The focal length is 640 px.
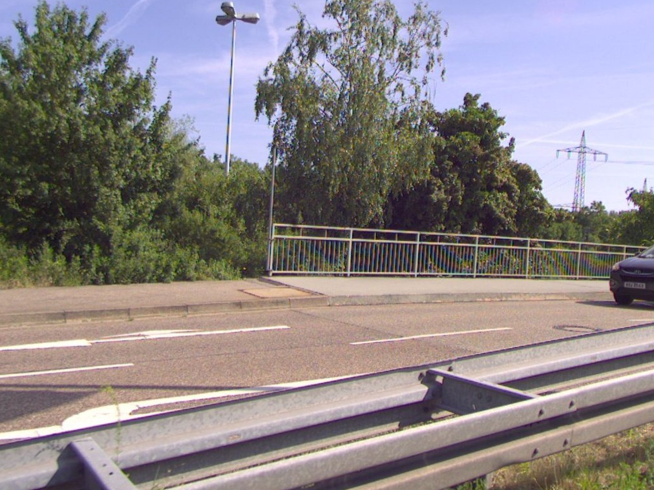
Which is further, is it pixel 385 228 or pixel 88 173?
pixel 385 228

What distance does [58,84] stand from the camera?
13.7m

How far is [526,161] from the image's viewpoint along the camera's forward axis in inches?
874

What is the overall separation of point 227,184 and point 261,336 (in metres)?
15.3

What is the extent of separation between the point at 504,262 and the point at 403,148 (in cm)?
504

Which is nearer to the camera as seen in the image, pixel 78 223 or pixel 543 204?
pixel 78 223

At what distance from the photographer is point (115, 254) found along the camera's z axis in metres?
13.1

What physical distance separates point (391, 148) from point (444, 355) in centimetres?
1083

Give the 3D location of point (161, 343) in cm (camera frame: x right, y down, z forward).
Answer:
(-205, 117, 777)

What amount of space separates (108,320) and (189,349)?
2609 mm

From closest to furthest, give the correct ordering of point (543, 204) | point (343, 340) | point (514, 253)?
point (343, 340)
point (543, 204)
point (514, 253)

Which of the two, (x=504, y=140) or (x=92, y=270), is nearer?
(x=92, y=270)

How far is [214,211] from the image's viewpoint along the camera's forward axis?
22109 mm

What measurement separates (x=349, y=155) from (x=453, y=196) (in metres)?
4.15

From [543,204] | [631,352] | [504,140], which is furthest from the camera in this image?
[504,140]

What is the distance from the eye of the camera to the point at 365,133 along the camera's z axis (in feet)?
51.3

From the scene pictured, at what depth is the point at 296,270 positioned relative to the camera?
15.4m

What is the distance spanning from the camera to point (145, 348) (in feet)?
24.3

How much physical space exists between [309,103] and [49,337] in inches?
371

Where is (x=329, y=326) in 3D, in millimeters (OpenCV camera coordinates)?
(36, 1136, 9210)

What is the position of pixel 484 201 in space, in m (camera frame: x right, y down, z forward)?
(4.75, -1.28, 19.52)

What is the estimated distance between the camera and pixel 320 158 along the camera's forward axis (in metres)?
16.4

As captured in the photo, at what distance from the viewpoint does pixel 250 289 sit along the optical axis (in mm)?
12001
